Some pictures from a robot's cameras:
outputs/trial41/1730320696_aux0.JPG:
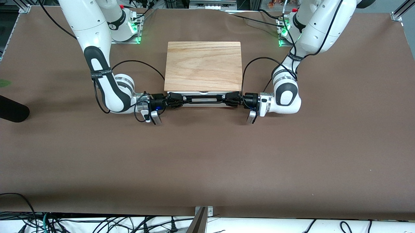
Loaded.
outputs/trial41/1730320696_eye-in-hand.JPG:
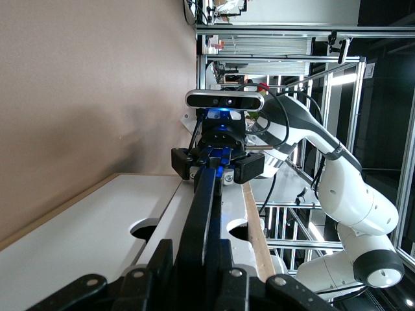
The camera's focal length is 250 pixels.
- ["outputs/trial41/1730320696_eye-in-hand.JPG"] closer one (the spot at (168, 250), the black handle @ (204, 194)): The spot at (168, 250).
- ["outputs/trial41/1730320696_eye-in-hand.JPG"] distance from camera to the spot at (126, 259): 17.9cm.
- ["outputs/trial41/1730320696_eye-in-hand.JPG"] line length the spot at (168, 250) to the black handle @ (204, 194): 4.6cm.
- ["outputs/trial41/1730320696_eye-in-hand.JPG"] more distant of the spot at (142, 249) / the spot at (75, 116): The spot at (75, 116).
